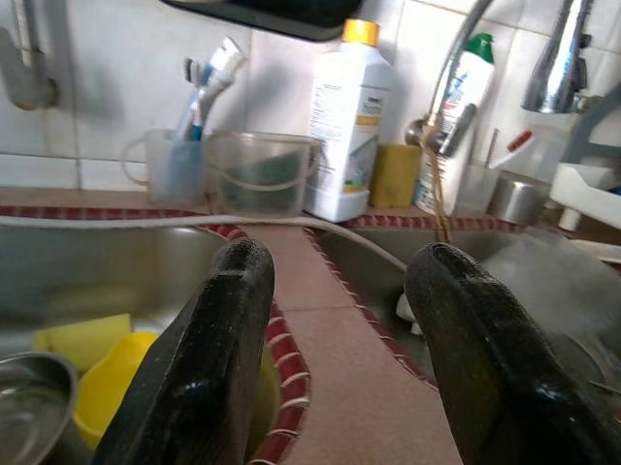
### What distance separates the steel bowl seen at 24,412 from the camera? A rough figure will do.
About 34 centimetres

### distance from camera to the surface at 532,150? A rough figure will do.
About 58 centimetres

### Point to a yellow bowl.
108,379

